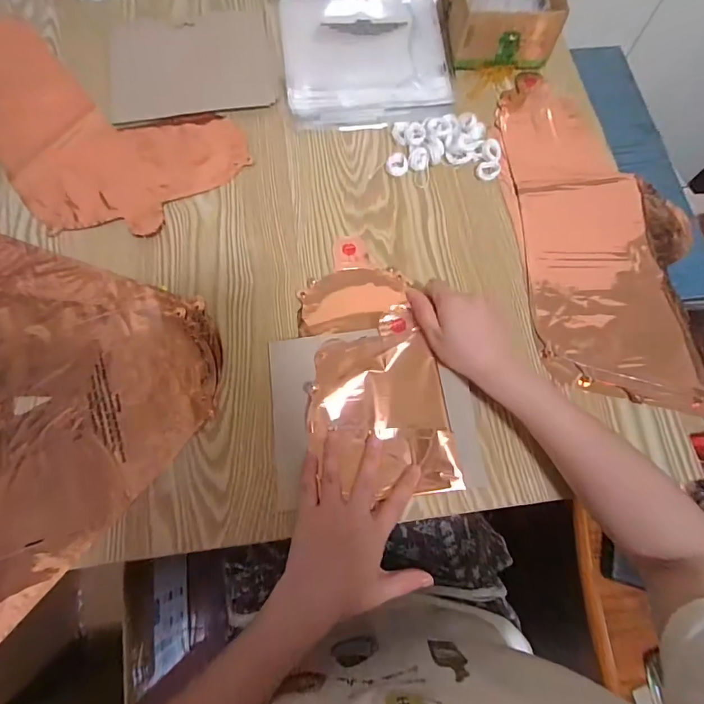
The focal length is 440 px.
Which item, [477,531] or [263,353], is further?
[477,531]

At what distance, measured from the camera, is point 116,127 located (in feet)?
1.782

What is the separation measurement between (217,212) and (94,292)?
0.159 meters

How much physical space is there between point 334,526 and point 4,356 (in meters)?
0.369

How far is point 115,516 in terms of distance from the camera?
0.396 meters

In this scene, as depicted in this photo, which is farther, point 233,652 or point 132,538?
point 132,538

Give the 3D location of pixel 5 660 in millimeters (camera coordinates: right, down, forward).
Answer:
(-685, 610, 874)

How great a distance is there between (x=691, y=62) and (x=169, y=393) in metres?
1.434

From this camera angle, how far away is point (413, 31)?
0.597 meters

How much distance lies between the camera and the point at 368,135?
0.550m

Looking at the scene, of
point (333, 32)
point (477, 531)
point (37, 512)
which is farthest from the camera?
point (333, 32)

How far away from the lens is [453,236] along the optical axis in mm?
504

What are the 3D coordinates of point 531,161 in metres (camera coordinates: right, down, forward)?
(0.219, -0.231, 0.537)

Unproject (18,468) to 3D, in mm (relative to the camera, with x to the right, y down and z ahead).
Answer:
(-304, 106, 403)

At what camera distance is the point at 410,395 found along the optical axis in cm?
42.5

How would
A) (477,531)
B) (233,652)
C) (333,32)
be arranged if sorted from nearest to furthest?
(233,652), (477,531), (333,32)

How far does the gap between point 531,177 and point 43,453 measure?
598 millimetres

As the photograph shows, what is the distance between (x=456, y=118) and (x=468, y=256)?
187mm

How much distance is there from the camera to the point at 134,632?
0.788 metres

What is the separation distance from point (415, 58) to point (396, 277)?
1.076 ft

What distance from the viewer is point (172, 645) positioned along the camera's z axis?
955 millimetres

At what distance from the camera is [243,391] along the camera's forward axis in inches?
17.28

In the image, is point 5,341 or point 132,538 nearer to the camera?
point 132,538
